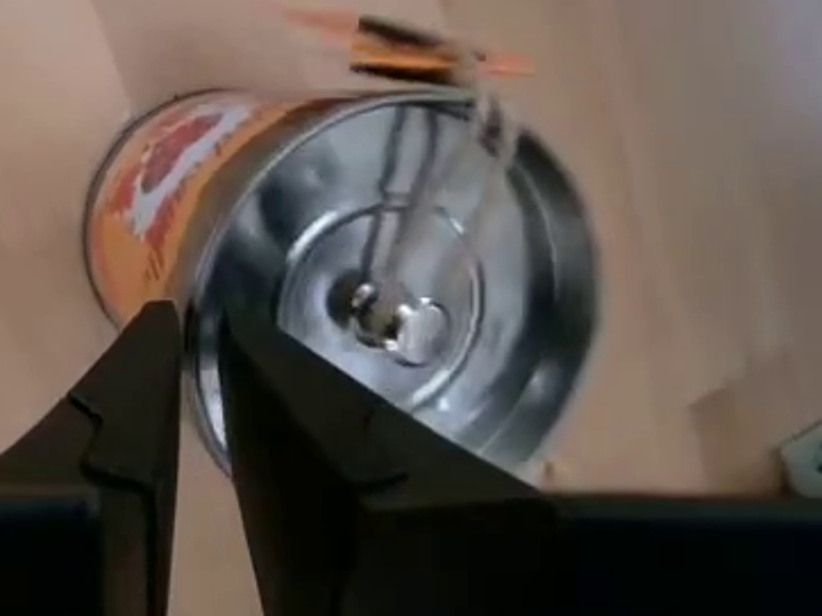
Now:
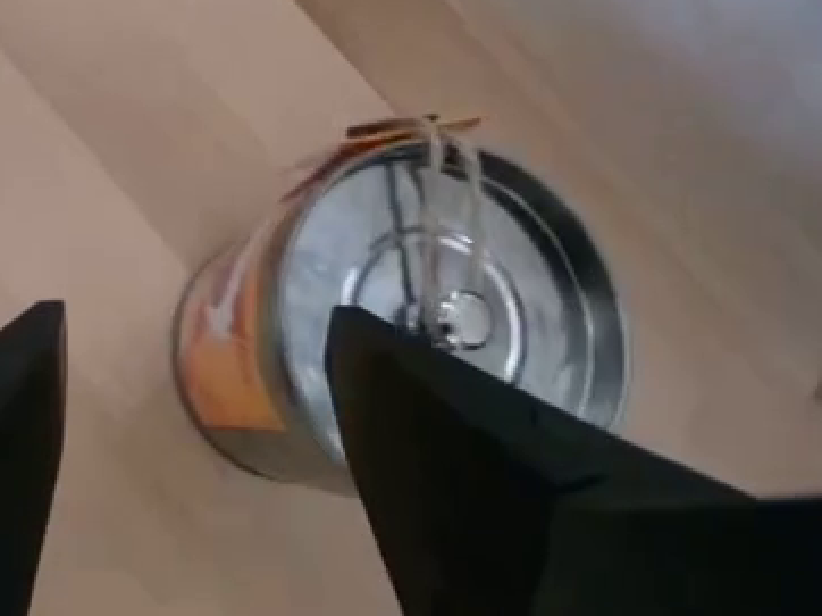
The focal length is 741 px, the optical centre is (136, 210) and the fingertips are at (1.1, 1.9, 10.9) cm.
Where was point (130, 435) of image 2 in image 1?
[16, 274]
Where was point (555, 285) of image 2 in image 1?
[527, 305]
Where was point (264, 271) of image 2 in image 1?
[204, 202]
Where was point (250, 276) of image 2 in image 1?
[189, 194]
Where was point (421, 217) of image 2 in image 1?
[417, 182]
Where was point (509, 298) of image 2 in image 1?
[475, 309]
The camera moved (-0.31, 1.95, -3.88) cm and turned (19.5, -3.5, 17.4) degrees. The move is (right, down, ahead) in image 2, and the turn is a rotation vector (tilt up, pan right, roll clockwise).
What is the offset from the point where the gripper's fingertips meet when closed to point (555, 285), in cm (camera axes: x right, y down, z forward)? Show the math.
In image 1: (527, 305)
Lens distortion: small
Without the rotation = (527, 305) rotated by (-19.5, 3.5, -17.4) degrees = (674, 438)
Shift in y = 438 - 285 = 153 px
Pixels from centre = 438 - 210 = 228 px
Depth = (focal length · move down - pixels from centre · move ahead) / shift = (741 · 1.95 - 228 · (-3.88)) / 153 = (1444.95 - (-884.64)) / 153 = 2329.59 / 153 = 15.2 cm
Right of the camera = (x - centre x) · depth / focal length = (555 - 136) · 15.2 / 741 = 8.6 cm
Down from the camera = (y - centre y) · depth / focal length = (285 - 210) · 15.2 / 741 = 1.5 cm
From the fingertips = (right, down, depth) - fingertips = (8.6, 1.5, 15.2) - (1.1, 1.9, 10.9) = (7.5, -0.4, 4.3) cm
Between the fingers? no
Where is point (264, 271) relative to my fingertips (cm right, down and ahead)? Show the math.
In image 1: (204, 202)
Lens distortion: small
Without the rotation = (204, 202) rotated by (-19.5, 3.5, -17.4) degrees = (288, 431)
Shift in y = 431 - 271 = 160 px
Pixels from centre = 431 - 210 = 221 px
Depth = (focal length · move down - pixels from centre · move ahead) / shift = (741 · 1.95 - 221 · (-3.88)) / 160 = (1444.95 - (-857.48)) / 160 = 2302.43 / 160 = 14.4 cm
Right of the camera = (x - centre x) · depth / focal length = (264 - 136) · 14.4 / 741 = 2.5 cm
Down from the camera = (y - centre y) · depth / focal length = (271 - 210) · 14.4 / 741 = 1.2 cm
From the fingertips = (right, down, depth) - fingertips = (2.5, 1.2, 14.4) - (1.1, 1.9, 10.9) = (1.4, -0.7, 3.5) cm
Between the fingers? no
